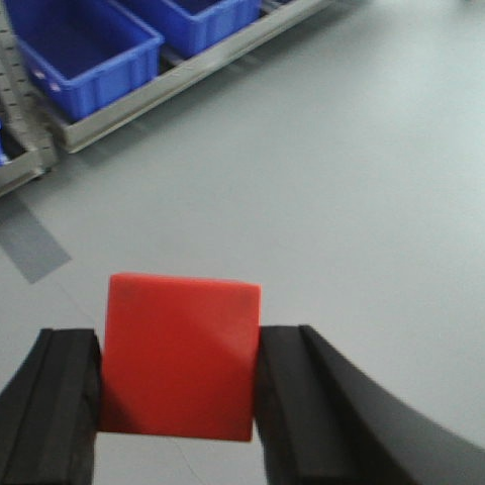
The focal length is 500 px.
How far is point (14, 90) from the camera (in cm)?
143.1
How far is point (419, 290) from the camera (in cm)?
123.6
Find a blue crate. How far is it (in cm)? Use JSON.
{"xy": [89, 51], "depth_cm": 170.3}
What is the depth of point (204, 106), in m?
1.856
